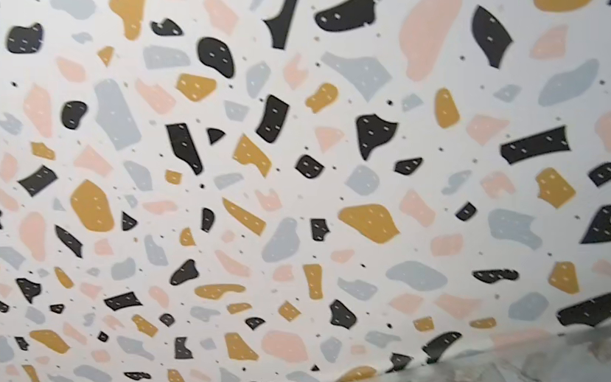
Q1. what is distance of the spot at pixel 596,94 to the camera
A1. 46.7 cm

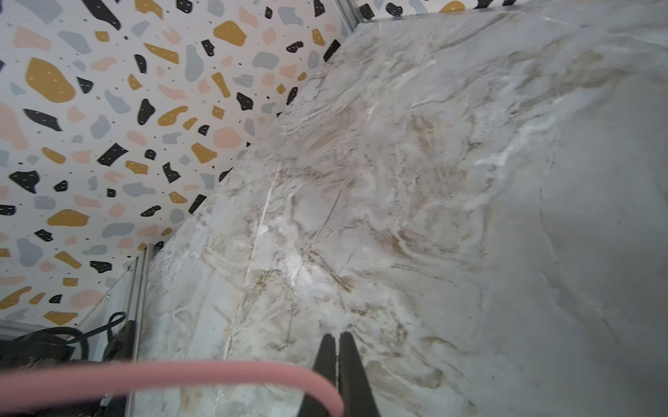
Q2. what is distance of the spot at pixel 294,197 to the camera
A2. 37.4 cm

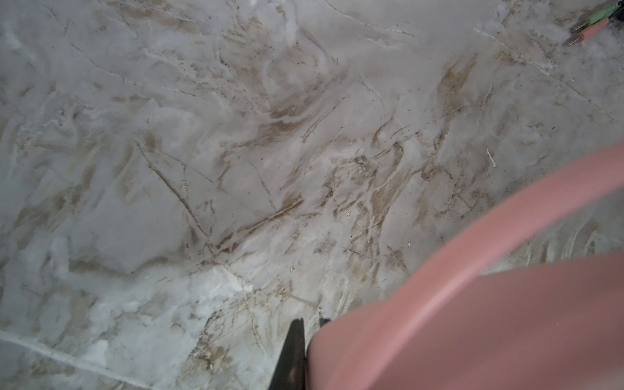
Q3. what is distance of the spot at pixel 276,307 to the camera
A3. 18.7 cm

